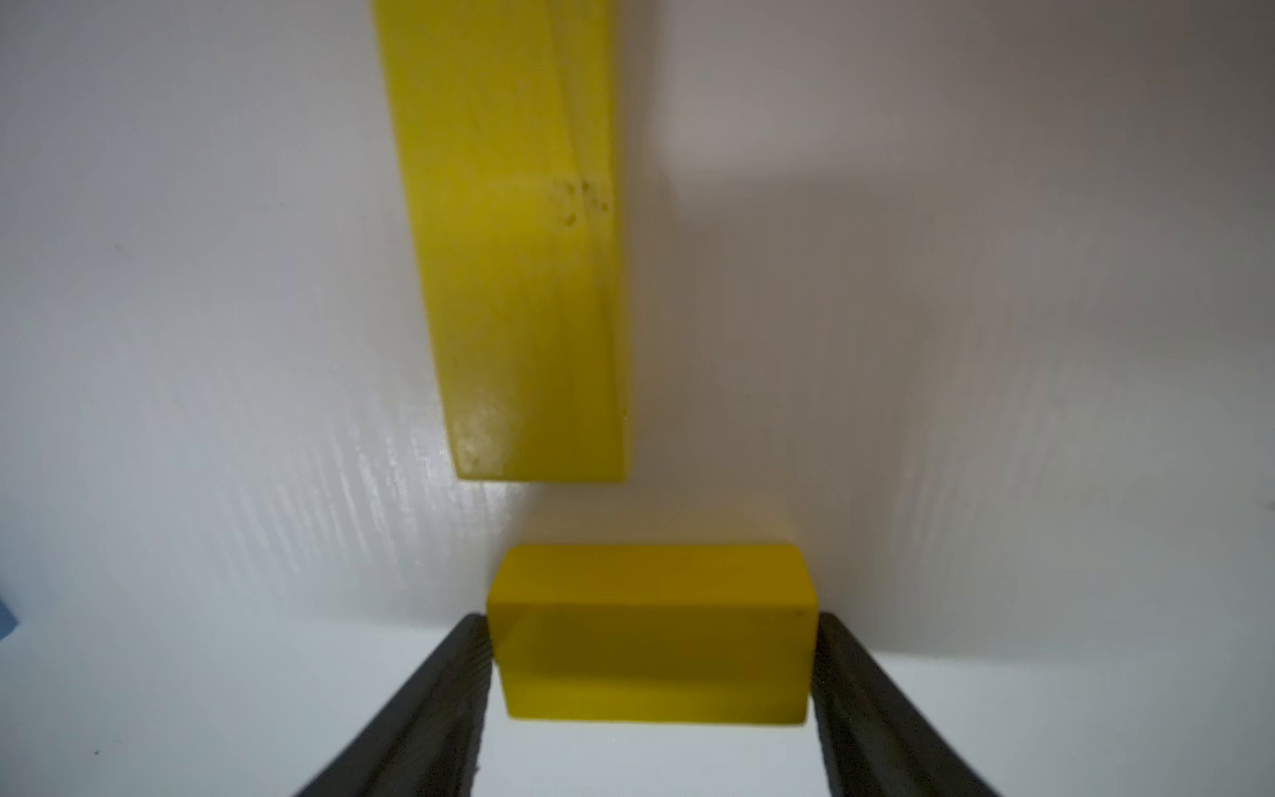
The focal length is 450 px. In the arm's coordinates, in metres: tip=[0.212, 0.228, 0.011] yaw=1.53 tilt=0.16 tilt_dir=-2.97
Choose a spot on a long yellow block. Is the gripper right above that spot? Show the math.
Long yellow block: pixel (516, 241)
Where the gripper would land: (640, 650)
Offset right in the image: about -0.019 m
Offset up in the image: about 0.077 m
Image right, in the arm's axes = (cos(yaw), sin(yaw)) = (cos(1.53), sin(1.53)) = (0.041, 0.999)
Image up, in the arm's axes = (-sin(yaw), cos(yaw)) = (-0.999, 0.041)
Move = offset right * image right + offset up * image up = -0.019 * (0.041, 0.999) + 0.077 * (-0.999, 0.041) = (-0.078, -0.016) m
New position = tip + move = (0.212, 0.228) + (-0.078, -0.016) = (0.134, 0.212) m
Distance to move = sqrt((-0.078)^2 + (-0.016)^2) = 0.080 m
Lined up (within 0.02 m)? 0.080 >= 0.02, so no
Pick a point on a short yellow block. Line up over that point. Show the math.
Short yellow block: pixel (651, 663)
Where the gripper would land: (640, 650)
Offset right in the image: about 0.002 m
Offset up in the image: about 0.008 m (measured in the arm's xy plane; from this camera angle, the point appears below the landing spot)
Image right, in the arm's axes = (cos(yaw), sin(yaw)) = (cos(1.53), sin(1.53)) = (0.041, 0.999)
Image up, in the arm's axes = (-sin(yaw), cos(yaw)) = (-0.999, 0.041)
Move = offset right * image right + offset up * image up = 0.002 * (0.041, 0.999) + 0.008 * (-0.999, 0.041) = (-0.008, 0.002) m
New position = tip + move = (0.212, 0.228) + (-0.008, 0.002) = (0.204, 0.230) m
Distance to move = sqrt((-0.008)^2 + 0.002^2) = 0.008 m
Lined up already (within 0.02 m)? 0.008 < 0.02, so yes
